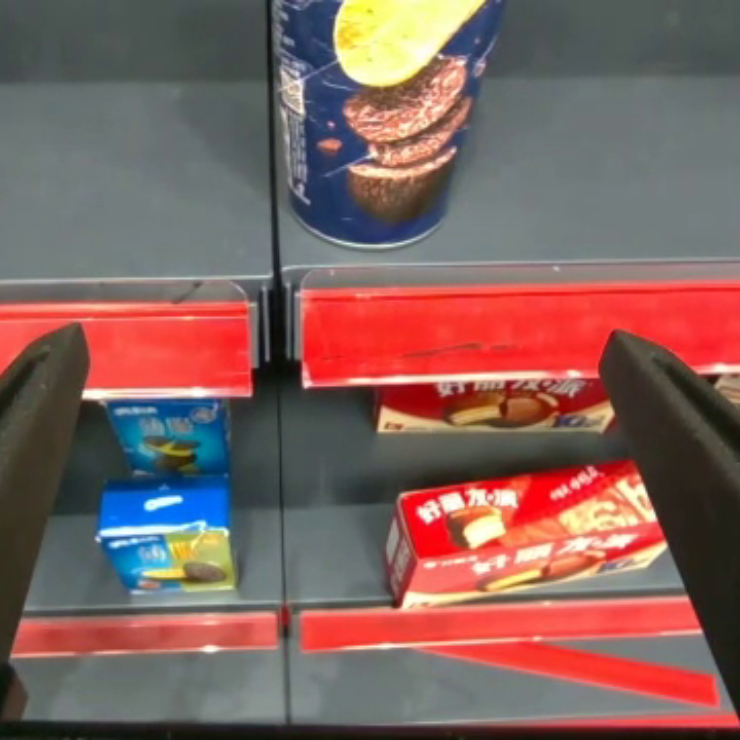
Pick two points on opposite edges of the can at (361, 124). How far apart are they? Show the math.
True size ~ 6.5 cm
Edges: (282, 124), (467, 124)
Size in the image = 467 - 282 = 185 px
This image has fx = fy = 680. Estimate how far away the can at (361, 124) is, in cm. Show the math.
Depth = focal length * true size / size in the image = 680 * 6.5 / 185 = 23.9 cm
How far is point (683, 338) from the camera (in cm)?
26.8
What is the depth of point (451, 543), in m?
0.485
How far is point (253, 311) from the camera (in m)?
0.260
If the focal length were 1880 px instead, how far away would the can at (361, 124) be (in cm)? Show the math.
Depth = focal length * true size / size in the image = 1880 * 6.5 / 185 = 66.1 cm
